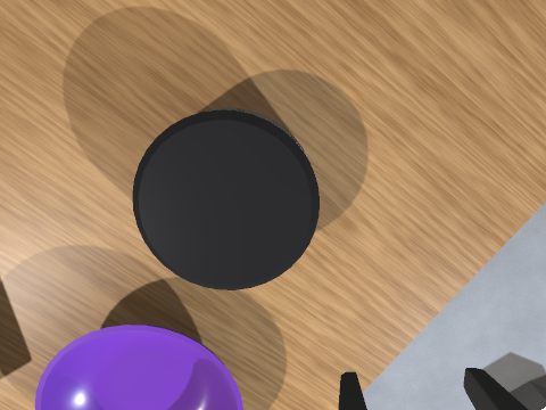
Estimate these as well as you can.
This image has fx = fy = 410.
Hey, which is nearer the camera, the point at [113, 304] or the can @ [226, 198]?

can @ [226, 198]

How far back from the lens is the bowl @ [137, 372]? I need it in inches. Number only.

9.5

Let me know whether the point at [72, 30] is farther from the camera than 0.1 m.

Yes

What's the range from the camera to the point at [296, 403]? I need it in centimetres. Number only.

25.2

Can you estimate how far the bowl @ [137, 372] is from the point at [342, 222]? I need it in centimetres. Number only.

14.9

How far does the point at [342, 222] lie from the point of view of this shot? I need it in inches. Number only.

8.7

